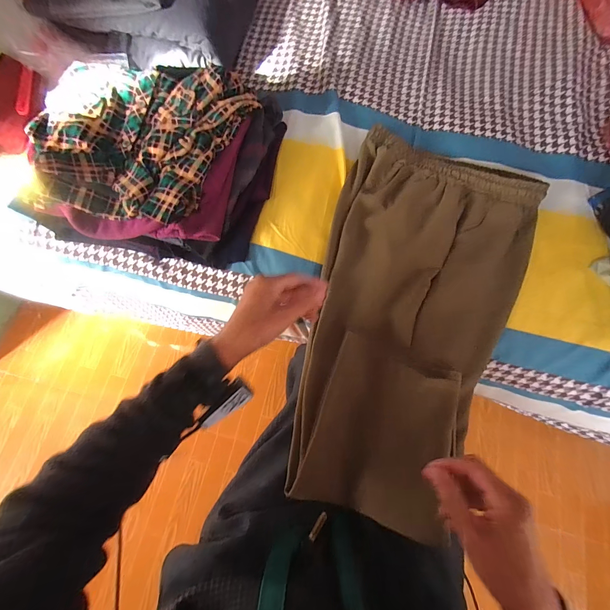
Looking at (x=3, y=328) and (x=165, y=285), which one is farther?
(x=3, y=328)

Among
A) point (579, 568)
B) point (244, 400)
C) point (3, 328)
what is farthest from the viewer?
point (3, 328)

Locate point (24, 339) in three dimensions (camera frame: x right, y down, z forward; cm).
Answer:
(-95.5, 11.9, 104.3)

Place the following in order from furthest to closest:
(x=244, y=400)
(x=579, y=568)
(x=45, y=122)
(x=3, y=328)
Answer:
(x=3, y=328)
(x=579, y=568)
(x=45, y=122)
(x=244, y=400)

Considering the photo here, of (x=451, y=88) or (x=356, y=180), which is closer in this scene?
(x=356, y=180)

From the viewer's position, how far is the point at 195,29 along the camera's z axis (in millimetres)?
599

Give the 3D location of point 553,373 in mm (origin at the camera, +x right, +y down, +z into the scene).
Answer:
(419, 115, 516)

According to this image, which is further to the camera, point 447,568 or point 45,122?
point 45,122

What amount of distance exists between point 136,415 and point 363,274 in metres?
0.38

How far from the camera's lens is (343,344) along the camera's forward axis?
485 millimetres

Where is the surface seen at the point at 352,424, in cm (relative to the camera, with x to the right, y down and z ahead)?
(6.8, 17.4, 44.5)

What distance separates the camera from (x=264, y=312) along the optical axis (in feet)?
1.15

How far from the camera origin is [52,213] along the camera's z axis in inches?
20.35

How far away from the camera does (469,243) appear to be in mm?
533

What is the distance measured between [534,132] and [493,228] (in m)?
0.26

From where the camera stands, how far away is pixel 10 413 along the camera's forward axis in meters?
0.98

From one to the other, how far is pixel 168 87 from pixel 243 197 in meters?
0.24

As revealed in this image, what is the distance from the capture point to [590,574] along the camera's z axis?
0.83m

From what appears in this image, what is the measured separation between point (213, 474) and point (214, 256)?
727 millimetres

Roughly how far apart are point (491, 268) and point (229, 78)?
1.791 ft

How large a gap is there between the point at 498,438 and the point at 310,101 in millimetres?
1038

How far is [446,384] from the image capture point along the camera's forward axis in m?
0.45

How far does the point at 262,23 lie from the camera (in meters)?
0.72
